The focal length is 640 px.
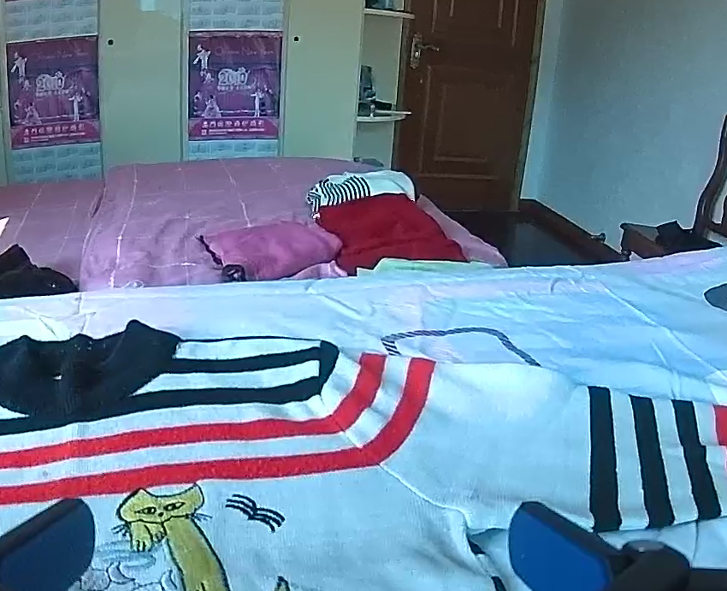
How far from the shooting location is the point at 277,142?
2.600 m

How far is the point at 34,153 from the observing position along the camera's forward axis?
226.7cm

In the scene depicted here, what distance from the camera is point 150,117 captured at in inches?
93.68

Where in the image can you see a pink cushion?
(263, 251)

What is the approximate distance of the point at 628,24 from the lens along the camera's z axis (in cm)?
269.3

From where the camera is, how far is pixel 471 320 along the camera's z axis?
0.543m

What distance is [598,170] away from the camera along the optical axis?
305.2 cm

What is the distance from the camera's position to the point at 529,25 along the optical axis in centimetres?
319.6

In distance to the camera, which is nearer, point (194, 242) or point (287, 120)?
point (194, 242)

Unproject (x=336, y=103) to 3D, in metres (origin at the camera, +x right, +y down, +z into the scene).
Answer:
(-0.104, -0.809, 2.611)

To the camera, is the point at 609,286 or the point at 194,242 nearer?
the point at 609,286

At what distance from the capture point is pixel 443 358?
0.485 m

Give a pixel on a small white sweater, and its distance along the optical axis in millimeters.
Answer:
(117,459), 335 millimeters

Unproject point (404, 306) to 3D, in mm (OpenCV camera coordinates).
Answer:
(35, 9, 557)

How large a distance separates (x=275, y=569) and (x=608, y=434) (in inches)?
9.56

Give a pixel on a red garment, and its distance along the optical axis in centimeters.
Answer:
(382,227), 138.3 centimeters

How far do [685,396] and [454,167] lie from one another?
3.049 m

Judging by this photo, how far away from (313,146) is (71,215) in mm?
1270

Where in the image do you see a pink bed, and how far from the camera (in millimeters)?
[184, 212], 1484 millimeters

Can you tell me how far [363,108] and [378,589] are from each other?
2.777 meters

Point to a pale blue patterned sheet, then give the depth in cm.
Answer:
(622, 306), 59.8 cm

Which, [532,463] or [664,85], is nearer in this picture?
[532,463]
